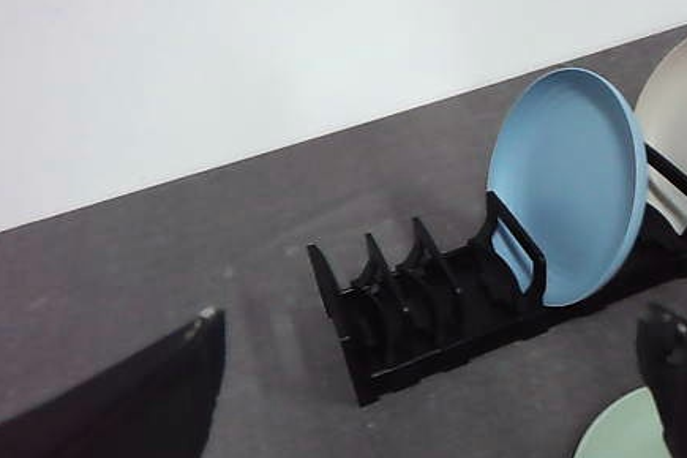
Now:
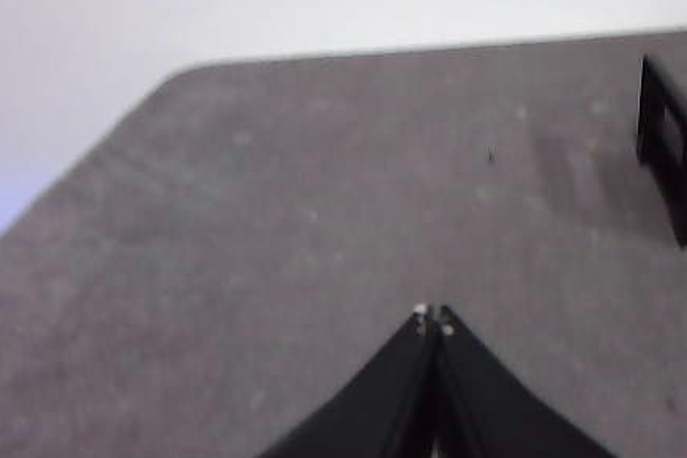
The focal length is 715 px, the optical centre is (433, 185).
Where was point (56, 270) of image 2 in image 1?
out of view
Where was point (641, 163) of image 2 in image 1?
[329, 317]
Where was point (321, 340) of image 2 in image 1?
out of view
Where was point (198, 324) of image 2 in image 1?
out of view
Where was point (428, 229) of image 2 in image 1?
hidden
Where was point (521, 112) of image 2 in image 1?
[228, 272]
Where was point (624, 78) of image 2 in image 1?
[309, 206]
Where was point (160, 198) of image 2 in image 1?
out of view
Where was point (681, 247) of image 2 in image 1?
[361, 406]
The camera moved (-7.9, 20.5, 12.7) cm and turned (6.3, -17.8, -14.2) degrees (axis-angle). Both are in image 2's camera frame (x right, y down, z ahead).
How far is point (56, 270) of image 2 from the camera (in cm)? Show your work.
In image 1: out of view, so can't triangulate
Depth by eye ~ 45.6 cm
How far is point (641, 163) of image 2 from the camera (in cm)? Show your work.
In image 1: (329, 317)
Lens distortion: small
Corrected for the turn = (329, 317) rotated by (-6.3, 17.8, 14.2) degrees = (511, 397)
Parallax in y = 397 - 163 = 234 px
Pixels from centre = 397 - 185 = 212 px
Depth = (focal length * move down - pixels from centre * move ahead) / parallax = (715 * 20.5 - 212 * 12.7) / 234 = (14657.5 - 2692.4) / 234 = 11965.1 / 234 = 51.1 cm
